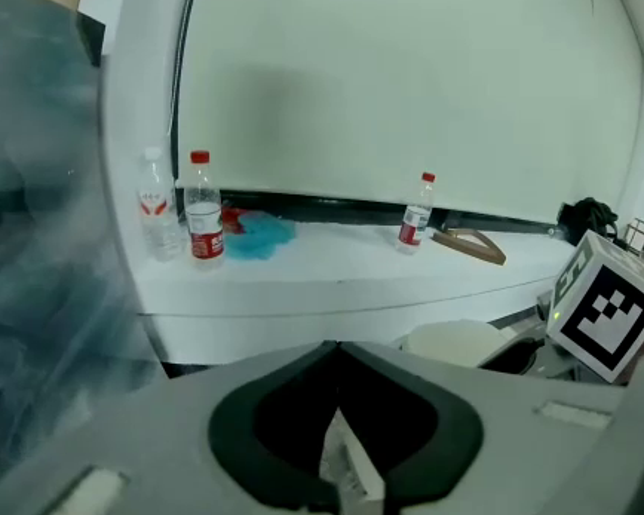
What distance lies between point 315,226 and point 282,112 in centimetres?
34.3

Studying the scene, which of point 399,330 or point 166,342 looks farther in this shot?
point 399,330

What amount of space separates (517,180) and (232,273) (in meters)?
1.040

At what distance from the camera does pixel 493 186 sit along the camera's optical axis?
67.1cm

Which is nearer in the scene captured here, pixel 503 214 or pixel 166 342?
pixel 166 342

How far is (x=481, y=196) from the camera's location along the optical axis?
68.2 cm

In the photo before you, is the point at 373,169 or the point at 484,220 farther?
the point at 484,220

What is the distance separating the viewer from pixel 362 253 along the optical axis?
23.01 inches

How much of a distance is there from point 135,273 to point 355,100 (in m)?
0.616

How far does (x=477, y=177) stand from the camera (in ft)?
2.090

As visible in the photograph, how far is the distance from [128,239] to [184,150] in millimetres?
255

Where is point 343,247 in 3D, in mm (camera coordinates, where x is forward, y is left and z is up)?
(596, -58, 28)

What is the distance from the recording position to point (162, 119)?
0.375 meters

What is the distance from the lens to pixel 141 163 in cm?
33.2

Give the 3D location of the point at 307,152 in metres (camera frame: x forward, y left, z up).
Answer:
(0.514, 0.036, 0.259)

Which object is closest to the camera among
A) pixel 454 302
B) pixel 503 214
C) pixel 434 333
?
pixel 434 333

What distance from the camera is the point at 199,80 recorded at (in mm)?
380

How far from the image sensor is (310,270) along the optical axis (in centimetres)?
48.5

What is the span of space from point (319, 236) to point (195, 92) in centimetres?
48.4

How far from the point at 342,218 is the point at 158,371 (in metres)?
0.660

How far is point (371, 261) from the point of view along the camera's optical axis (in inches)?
21.67

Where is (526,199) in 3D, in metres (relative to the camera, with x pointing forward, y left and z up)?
(0.742, -0.888, 0.233)

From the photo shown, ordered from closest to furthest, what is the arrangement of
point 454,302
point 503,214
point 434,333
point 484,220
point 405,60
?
point 434,333 → point 405,60 → point 454,302 → point 503,214 → point 484,220
